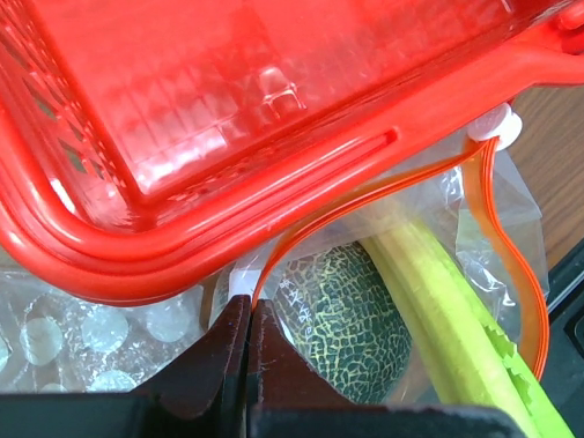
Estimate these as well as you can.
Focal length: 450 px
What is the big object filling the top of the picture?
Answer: It is a shiny red plastic basket.
How far into the scene is the green ball at (346, 316), counting from the camera? Round it. Answer in a sentence.
Answer: The range from the camera to the green ball at (346, 316) is 21 centimeters.
Depth reading at the surface at (61, 36)? Round it. Answer in a sentence.
Answer: From the look of it, the surface at (61, 36) is 29 centimeters from the camera.
The surface at (66, 19) or the stalks at (453, 305): which one is farther away from the camera? Answer in a sentence.
Answer: Between the surface at (66, 19) and the stalks at (453, 305), the greater distance from the camera belongs to the surface at (66, 19).
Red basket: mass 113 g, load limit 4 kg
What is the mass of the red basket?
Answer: The red basket has a mass of 113 g.
Depth to the surface at (283, 180), please. Round it. Answer in a sentence.
Answer: The distance from the camera to the surface at (283, 180) is 12 centimeters.
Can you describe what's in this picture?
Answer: A glossy red plastic basket sits above a clear bag with an orange zip strip, a pale green stalk, a round dark green object with a cracked pattern and some bubble wrap, with dark gripper jaws at the bottom.
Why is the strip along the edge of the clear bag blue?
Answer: It's orange, not blue.
